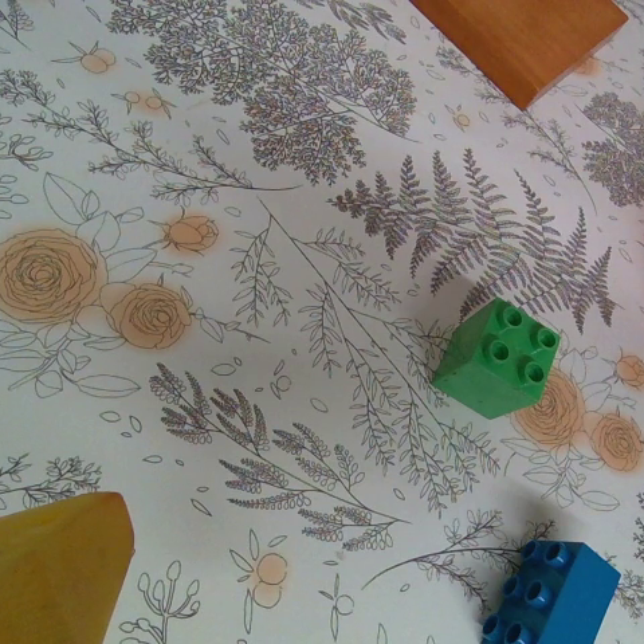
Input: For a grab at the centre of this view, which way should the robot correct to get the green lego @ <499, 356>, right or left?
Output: right
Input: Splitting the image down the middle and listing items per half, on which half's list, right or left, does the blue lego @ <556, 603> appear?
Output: right
